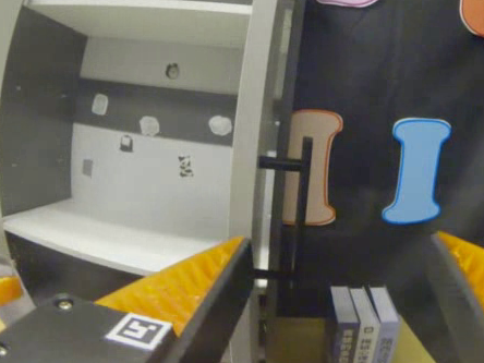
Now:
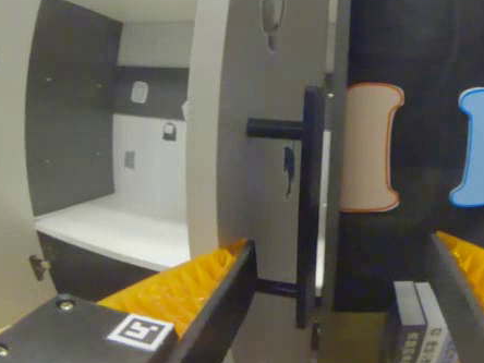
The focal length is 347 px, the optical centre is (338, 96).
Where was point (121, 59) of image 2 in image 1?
[84, 72]
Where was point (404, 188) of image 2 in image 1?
[341, 205]
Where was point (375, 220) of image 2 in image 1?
[312, 233]
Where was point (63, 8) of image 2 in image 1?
[37, 20]
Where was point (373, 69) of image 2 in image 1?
[316, 97]
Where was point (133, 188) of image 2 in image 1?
[90, 194]
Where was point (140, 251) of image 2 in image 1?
[103, 252]
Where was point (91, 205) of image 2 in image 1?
[52, 208]
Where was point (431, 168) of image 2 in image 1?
[365, 188]
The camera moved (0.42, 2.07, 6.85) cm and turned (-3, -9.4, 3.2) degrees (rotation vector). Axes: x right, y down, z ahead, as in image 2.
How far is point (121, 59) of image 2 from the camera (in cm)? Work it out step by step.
Same point in image 1: (84, 72)
Lens distortion: too large to triangulate
Depth ≈ 64.0 cm
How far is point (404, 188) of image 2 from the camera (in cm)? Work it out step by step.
Same point in image 1: (341, 205)
Lens distortion: too large to triangulate
Depth ≈ 69.0 cm
